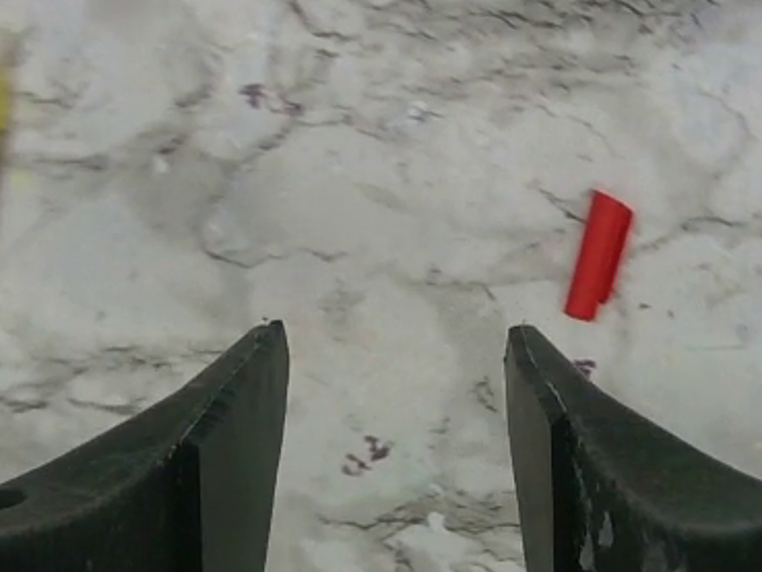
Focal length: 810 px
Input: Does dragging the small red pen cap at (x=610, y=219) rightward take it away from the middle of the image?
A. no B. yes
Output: B.
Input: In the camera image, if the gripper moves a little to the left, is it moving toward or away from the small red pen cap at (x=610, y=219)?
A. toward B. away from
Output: B.
